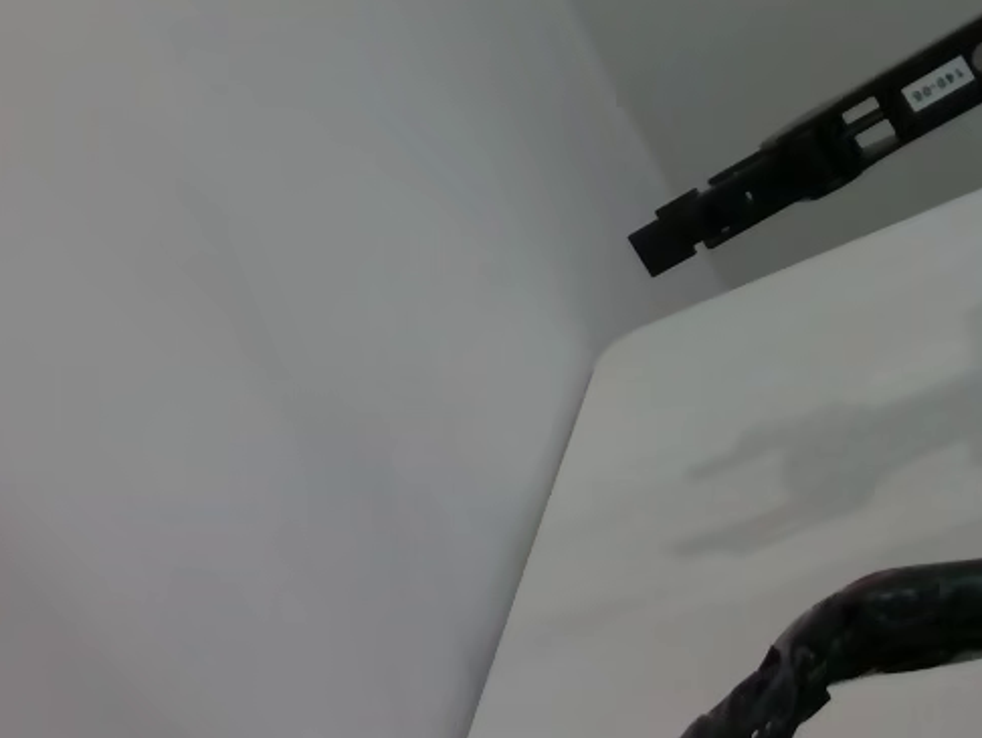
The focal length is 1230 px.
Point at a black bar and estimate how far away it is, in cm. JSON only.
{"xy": [813, 152], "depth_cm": 46.4}
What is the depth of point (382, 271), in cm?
59.4
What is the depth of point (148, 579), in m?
0.404
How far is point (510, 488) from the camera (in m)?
0.641
